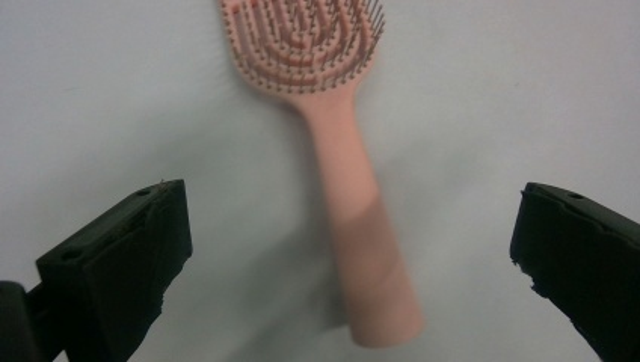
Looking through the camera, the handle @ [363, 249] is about 0.135 metres away.
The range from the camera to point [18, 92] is 0.154 metres.
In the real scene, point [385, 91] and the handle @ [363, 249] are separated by 0.082 metres, point to point.
